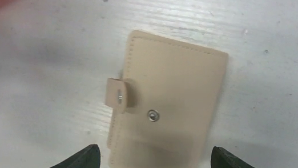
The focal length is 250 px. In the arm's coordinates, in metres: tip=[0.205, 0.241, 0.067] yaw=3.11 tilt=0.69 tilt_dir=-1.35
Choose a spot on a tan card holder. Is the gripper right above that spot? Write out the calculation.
Tan card holder: pixel (165, 120)
Spot straight below the gripper: (169, 129)
Offset right in the image: about -0.003 m
Offset up in the image: about 0.006 m
Image right, in the arm's axes = (cos(yaw), sin(yaw)) = (cos(3.11), sin(3.11)) = (-1.000, 0.032)
Image up, in the arm's axes = (-sin(yaw), cos(yaw)) = (-0.032, -1.000)
Move = offset right * image right + offset up * image up = -0.003 * (-1.000, 0.032) + 0.006 * (-0.032, -1.000) = (0.003, -0.006) m
Target = tip + move = (0.205, 0.241) + (0.003, -0.006) = (0.208, 0.235) m
Length of the move = sqrt(0.003^2 + (-0.006)^2) = 0.007 m
Lined up (within 0.02 m)? 0.007 < 0.02, so yes
